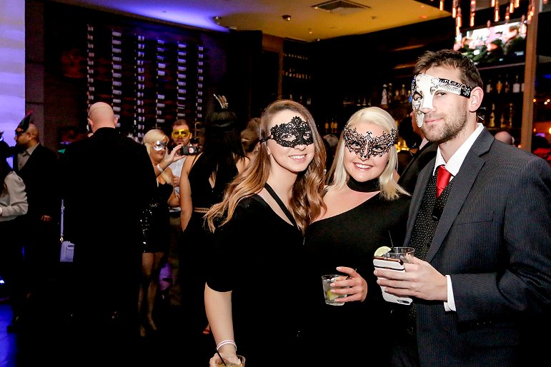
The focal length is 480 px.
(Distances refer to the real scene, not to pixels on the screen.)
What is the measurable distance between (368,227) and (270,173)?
0.48 m

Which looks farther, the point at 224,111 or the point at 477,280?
the point at 224,111

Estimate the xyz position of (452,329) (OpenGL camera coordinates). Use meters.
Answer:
(0.56, -0.46, -1.50)

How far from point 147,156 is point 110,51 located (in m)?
4.61

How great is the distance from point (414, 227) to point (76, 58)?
263 inches

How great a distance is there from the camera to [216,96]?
138 inches

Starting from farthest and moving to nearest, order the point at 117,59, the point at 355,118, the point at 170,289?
the point at 117,59 > the point at 170,289 > the point at 355,118

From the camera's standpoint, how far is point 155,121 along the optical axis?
309 inches

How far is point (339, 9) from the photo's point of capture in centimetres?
706

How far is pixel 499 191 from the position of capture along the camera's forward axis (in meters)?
1.44

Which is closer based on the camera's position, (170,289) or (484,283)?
(484,283)

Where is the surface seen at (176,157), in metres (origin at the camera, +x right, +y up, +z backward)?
(-0.83, 0.22, -3.99)

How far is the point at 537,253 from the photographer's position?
136 cm

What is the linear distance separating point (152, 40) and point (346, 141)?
6.40 metres

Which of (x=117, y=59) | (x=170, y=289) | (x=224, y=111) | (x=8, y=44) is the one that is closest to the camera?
(x=224, y=111)

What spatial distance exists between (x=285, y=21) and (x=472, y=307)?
22.9ft

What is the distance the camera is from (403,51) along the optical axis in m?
8.10

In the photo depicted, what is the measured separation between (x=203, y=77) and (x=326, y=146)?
3.56m

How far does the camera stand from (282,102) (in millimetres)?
2015

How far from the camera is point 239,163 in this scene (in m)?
3.47

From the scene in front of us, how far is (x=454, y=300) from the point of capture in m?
1.42

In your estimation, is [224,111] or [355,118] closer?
[355,118]

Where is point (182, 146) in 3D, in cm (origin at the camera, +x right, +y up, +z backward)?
(-80, 32, -415)
